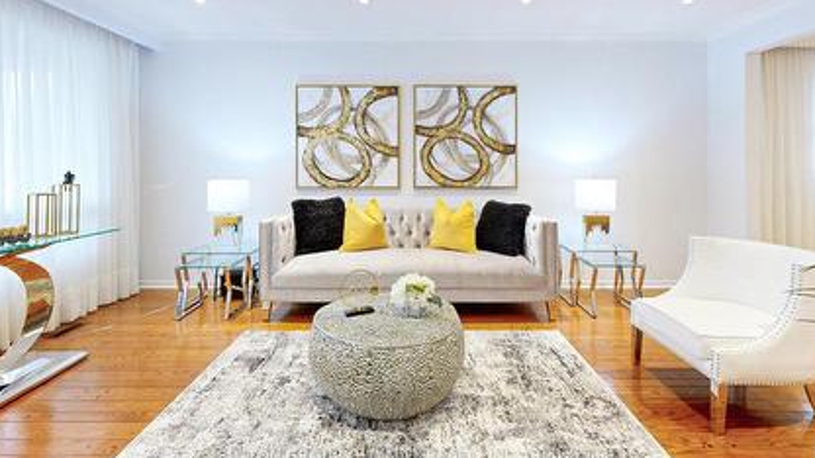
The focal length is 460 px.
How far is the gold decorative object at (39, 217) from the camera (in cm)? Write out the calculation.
Edges: (41, 191), (41, 237)
Physical size ~ 29.3 cm
Apparent size = 237 - 191 = 46 px
Depth = focal length * physical size / apparent size = 460 * 29.3 / 46 = 293.0 cm
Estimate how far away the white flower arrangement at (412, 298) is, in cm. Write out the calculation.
Edges: (389, 298), (441, 299)
Physical size ~ 23.2 cm
Apparent size = sqrt((441 - 389)**2 + (299 - 298)**2) = 52 px
Depth = focal length * physical size / apparent size = 460 * 23.2 / 52 = 205.2 cm
